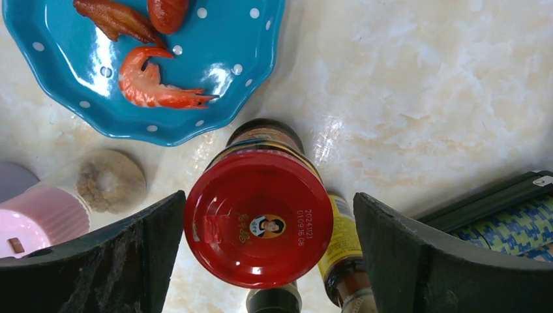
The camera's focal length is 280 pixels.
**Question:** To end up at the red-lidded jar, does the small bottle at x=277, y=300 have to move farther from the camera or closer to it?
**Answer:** closer

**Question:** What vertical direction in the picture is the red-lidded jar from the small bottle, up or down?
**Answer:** up

